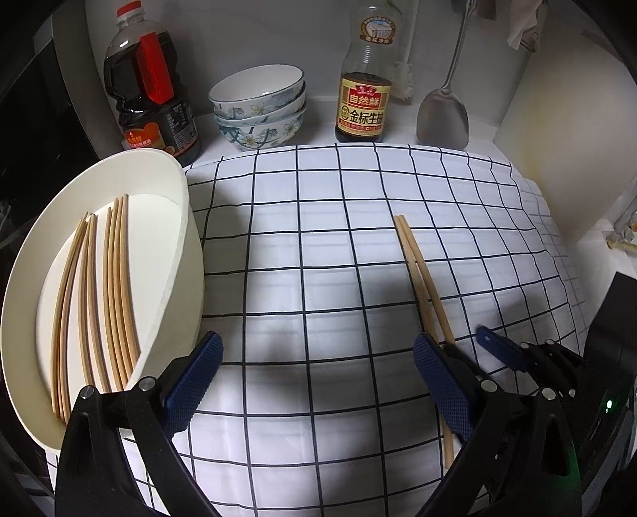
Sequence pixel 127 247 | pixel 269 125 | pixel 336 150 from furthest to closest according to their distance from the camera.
pixel 336 150
pixel 269 125
pixel 127 247

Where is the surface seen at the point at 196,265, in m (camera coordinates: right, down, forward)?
(-0.082, 0.000, 0.149)

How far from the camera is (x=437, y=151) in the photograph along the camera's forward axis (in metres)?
0.271

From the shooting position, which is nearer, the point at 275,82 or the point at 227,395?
the point at 227,395

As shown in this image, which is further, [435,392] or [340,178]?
[340,178]

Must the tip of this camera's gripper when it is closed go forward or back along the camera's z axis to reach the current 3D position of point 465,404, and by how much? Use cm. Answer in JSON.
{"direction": "back", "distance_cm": 7.1}

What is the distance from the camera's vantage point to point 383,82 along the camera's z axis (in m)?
0.220

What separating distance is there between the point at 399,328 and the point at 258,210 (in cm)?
17.3

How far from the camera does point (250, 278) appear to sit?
20.0 centimetres

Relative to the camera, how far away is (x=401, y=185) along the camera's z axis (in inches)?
10.22

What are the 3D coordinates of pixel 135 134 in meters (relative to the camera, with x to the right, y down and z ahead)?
(-0.223, -0.161, 0.202)

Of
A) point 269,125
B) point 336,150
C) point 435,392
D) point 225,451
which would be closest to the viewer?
point 435,392

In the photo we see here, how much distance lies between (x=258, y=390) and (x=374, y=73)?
1.115ft

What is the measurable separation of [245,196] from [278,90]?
4.70 inches

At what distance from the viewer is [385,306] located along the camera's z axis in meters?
0.192

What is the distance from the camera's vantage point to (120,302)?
6.10 inches

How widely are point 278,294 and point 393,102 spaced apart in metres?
0.346

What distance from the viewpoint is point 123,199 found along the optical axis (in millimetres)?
213

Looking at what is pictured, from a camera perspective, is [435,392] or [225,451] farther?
[225,451]

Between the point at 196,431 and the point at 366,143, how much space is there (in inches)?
13.37

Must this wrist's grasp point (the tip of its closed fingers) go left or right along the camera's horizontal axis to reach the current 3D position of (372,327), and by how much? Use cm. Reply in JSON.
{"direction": "right", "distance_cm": 4.2}

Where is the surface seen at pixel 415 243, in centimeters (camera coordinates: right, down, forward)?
(9.4, -2.2, 22.3)

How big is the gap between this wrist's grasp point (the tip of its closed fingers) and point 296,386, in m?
0.061

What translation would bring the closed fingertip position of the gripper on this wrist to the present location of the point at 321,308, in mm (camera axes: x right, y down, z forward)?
(3, -2, 60)

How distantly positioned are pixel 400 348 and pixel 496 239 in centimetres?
18.3

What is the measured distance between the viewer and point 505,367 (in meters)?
0.162

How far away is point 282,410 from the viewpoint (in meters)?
0.149
